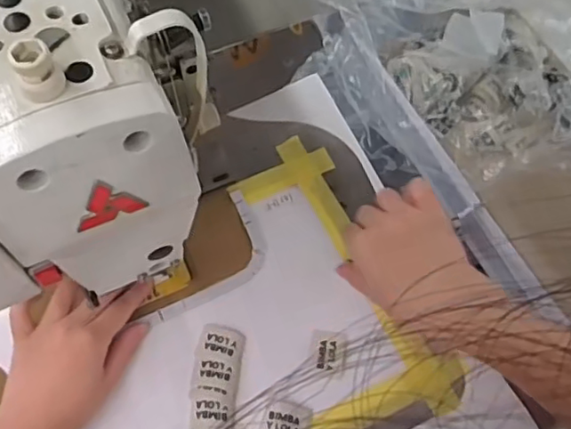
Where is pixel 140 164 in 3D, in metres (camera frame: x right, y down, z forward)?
(-0.072, -0.025, 0.293)

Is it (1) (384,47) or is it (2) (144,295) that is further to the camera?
(1) (384,47)

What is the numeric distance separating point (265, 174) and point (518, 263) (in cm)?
23.8

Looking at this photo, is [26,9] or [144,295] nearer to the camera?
[26,9]

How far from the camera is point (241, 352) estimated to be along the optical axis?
1.551 ft

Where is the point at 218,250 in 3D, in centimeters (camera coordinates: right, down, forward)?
(-5.9, 3.1, 51.3)

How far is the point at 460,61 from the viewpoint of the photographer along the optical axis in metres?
0.58

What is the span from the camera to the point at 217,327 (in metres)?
0.48

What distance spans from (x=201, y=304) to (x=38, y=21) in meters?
0.27

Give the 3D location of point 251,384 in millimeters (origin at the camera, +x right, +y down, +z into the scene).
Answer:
(-27, 133, 461)

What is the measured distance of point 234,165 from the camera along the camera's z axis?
549 millimetres

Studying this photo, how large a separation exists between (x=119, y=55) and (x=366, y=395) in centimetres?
32.2

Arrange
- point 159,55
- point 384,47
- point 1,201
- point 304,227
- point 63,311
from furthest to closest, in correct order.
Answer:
1. point 384,47
2. point 304,227
3. point 63,311
4. point 159,55
5. point 1,201

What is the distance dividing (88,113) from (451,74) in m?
0.41

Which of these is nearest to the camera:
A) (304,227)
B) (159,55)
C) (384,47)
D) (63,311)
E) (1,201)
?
(1,201)

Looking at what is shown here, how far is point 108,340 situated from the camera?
440 millimetres

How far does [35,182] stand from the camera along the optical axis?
0.891ft

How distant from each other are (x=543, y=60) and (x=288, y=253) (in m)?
0.33

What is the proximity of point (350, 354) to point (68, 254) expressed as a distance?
24.4cm

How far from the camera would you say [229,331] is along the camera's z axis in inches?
18.88

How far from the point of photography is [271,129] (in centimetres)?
56.4

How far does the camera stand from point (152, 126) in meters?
0.28

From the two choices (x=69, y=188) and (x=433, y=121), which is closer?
(x=69, y=188)
